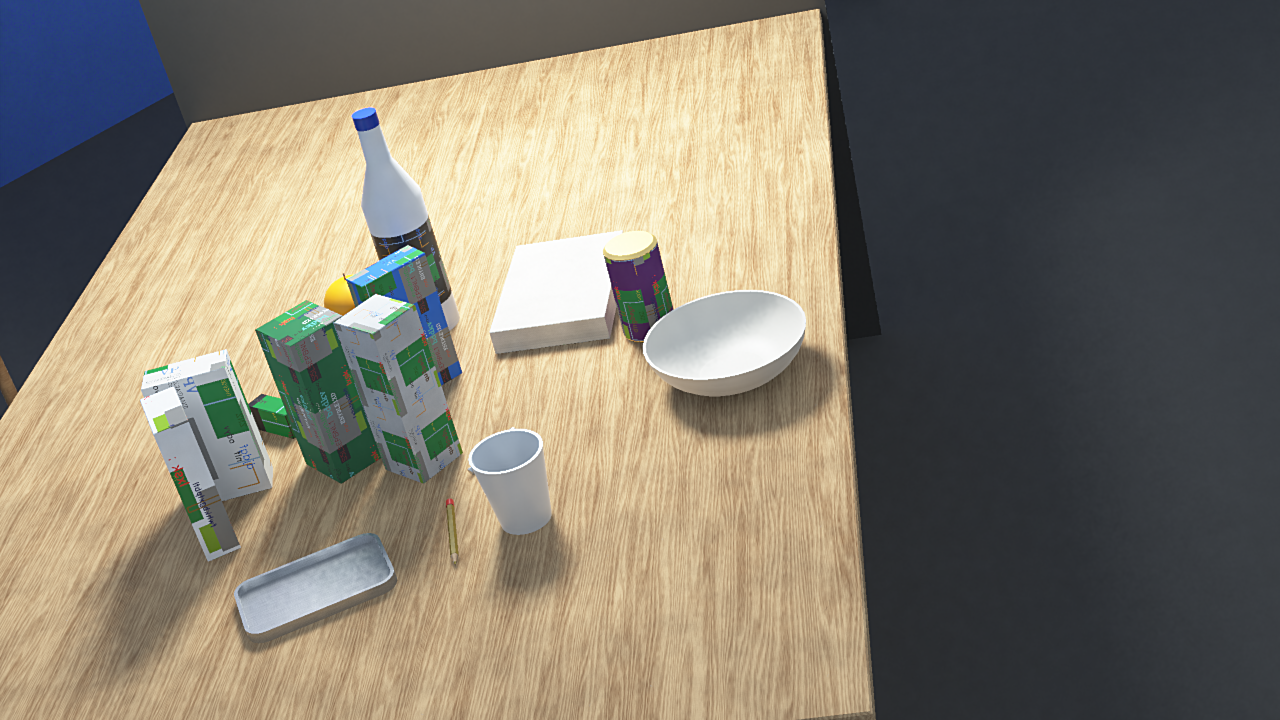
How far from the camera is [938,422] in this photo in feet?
9.83

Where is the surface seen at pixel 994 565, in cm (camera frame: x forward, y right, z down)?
(265.6, 52.7, 30.6)

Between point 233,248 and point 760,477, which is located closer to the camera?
point 760,477

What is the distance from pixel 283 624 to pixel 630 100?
4.070ft

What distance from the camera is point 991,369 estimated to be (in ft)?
10.16

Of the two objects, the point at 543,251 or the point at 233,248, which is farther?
the point at 233,248

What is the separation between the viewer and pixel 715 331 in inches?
82.65

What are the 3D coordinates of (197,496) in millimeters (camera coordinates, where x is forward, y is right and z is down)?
(1913, -474, 146)

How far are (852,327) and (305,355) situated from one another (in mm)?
1517

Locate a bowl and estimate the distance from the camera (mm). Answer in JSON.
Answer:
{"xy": [726, 342], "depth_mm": 2092}

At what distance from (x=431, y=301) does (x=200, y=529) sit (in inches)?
15.33

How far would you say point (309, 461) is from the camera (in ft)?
6.78

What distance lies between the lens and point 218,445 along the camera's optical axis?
201.3cm

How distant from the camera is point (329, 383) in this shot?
1979 mm

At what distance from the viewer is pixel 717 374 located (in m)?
2.04

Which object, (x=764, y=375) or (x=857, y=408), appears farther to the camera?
(x=857, y=408)

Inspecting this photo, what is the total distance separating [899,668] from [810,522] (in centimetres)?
80.5

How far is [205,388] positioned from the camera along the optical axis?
197.5 centimetres
